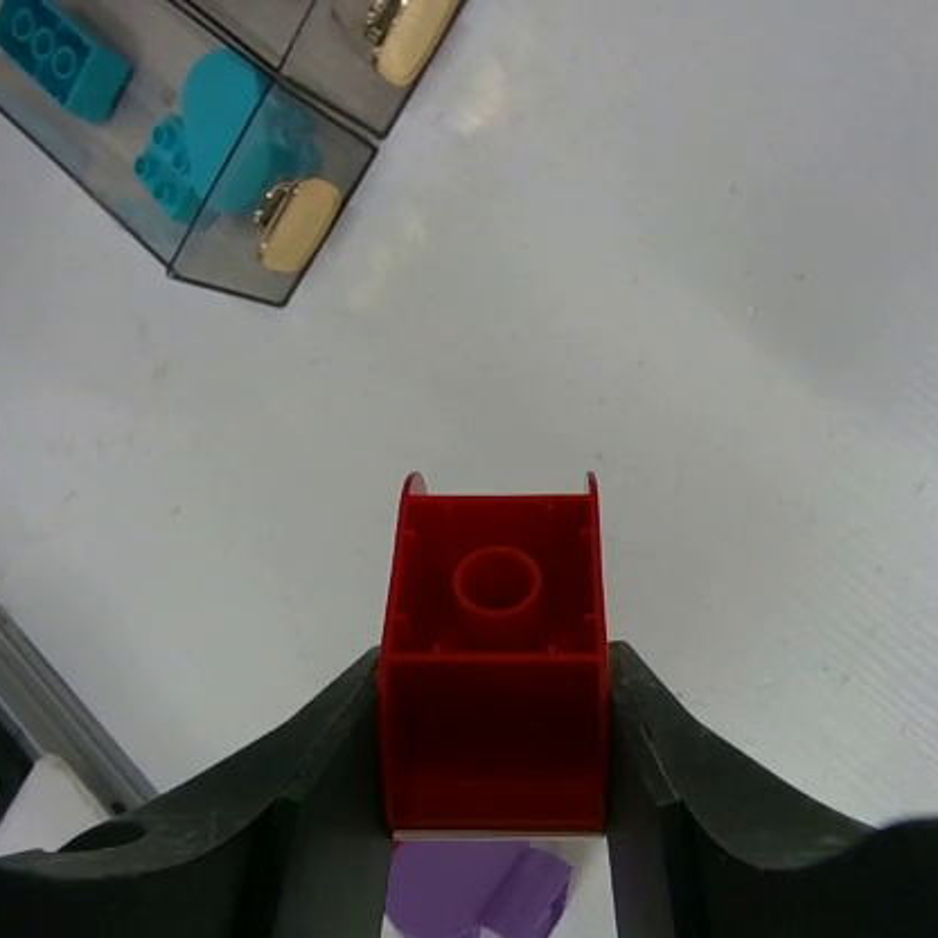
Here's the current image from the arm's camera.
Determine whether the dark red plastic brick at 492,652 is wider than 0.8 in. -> yes
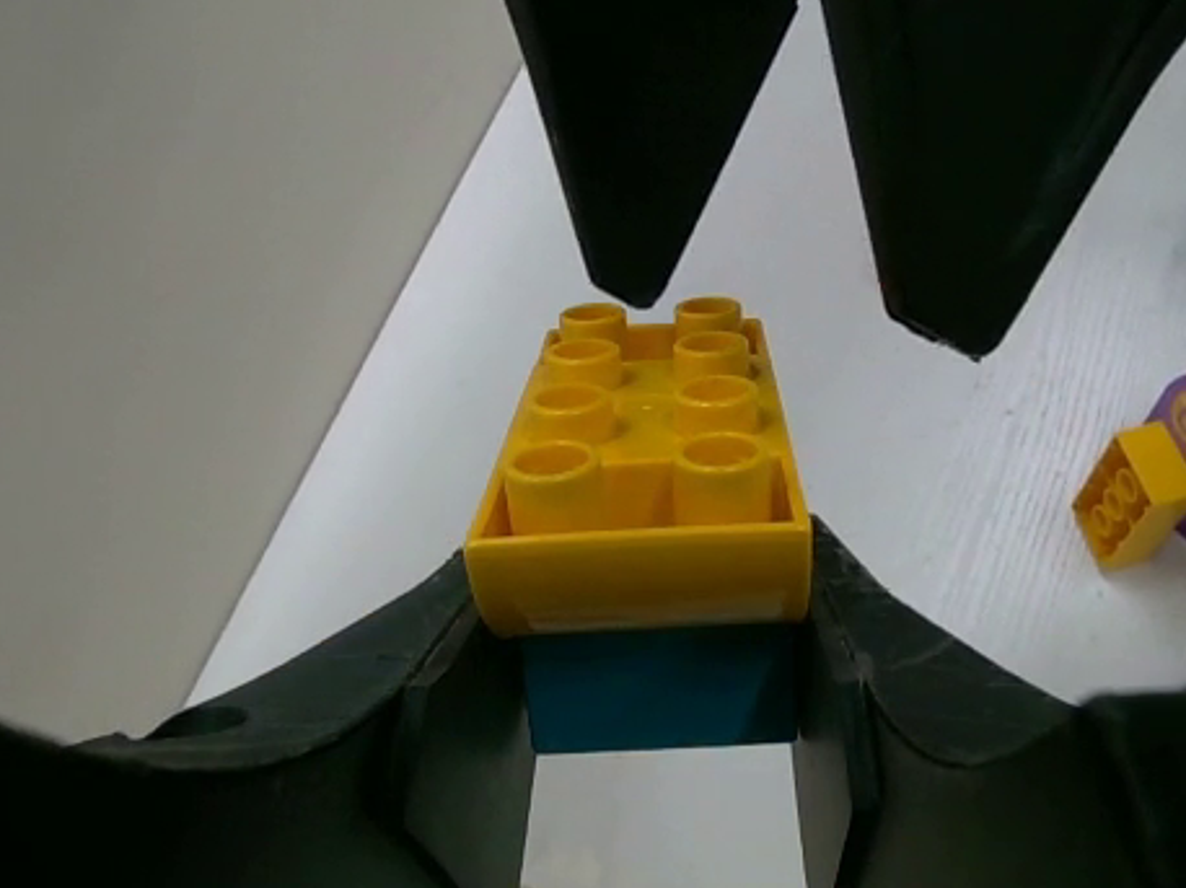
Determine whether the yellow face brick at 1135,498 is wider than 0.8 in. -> yes
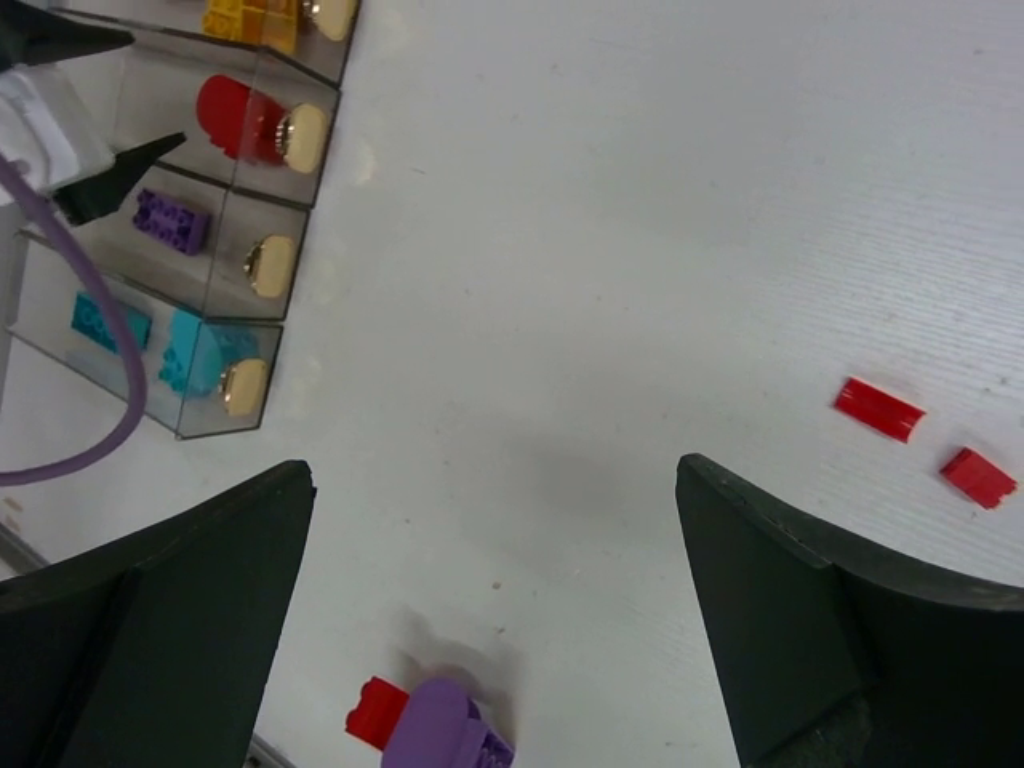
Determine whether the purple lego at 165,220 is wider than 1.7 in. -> no
